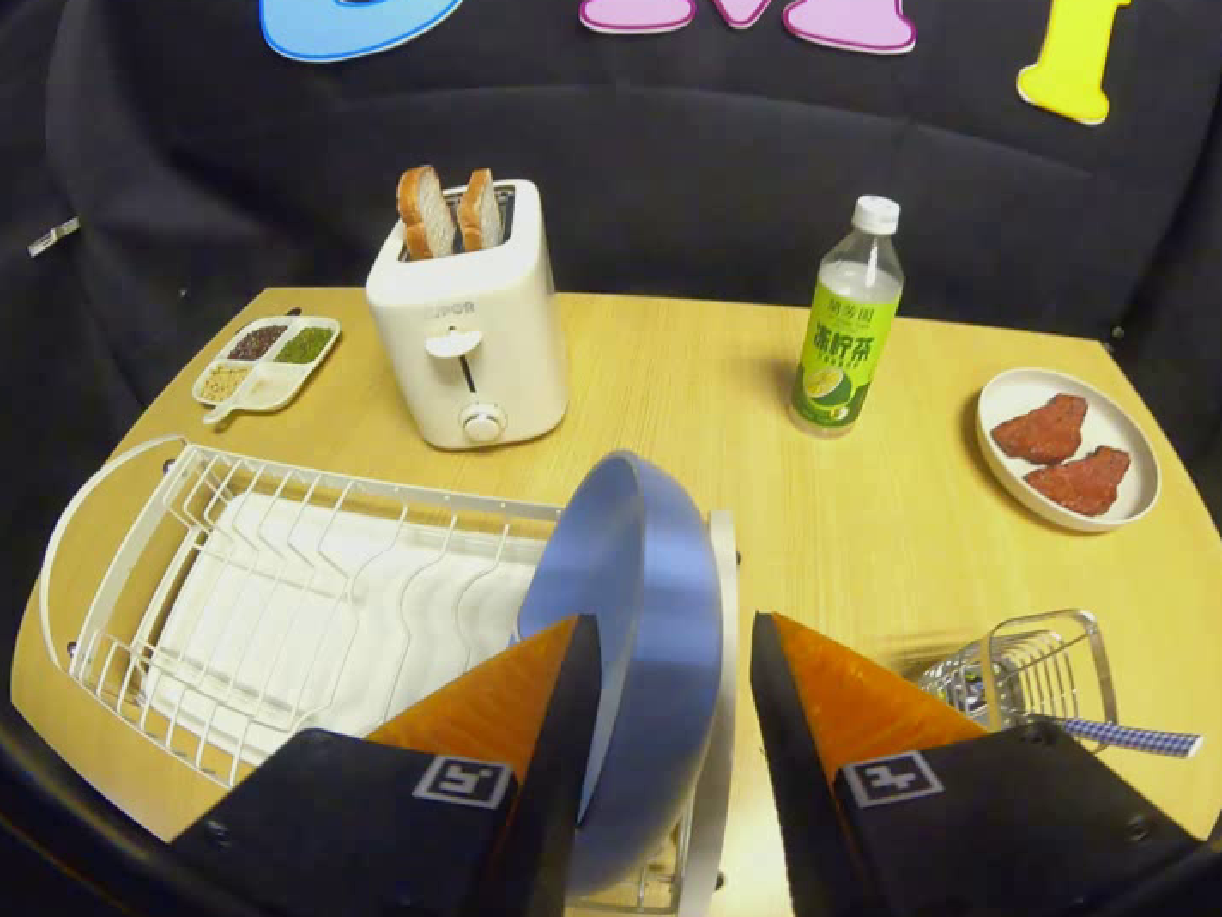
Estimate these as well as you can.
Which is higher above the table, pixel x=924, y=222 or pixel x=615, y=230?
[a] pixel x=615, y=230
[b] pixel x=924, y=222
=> [b] pixel x=924, y=222
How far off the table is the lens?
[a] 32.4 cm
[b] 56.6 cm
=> [a] 32.4 cm
